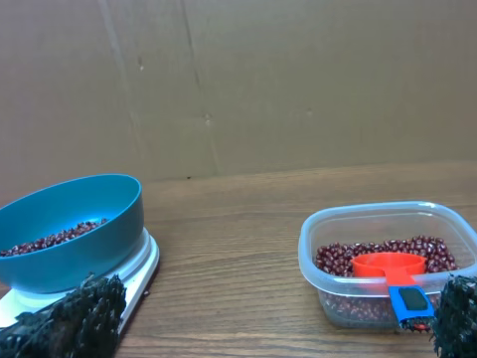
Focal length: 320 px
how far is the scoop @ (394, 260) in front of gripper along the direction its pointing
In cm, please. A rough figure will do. That'd be 18cm.
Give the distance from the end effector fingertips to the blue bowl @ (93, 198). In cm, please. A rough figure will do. Around 42cm, I'd say.
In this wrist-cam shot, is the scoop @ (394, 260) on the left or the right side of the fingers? I'd say right.
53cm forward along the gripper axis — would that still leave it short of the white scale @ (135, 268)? No
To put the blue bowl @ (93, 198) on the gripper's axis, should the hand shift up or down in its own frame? Go down.
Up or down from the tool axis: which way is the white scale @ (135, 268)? Move the gripper down.
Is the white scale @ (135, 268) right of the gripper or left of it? My answer: left.
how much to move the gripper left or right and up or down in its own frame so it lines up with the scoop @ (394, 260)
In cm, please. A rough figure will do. Shift 11cm right and 13cm down.
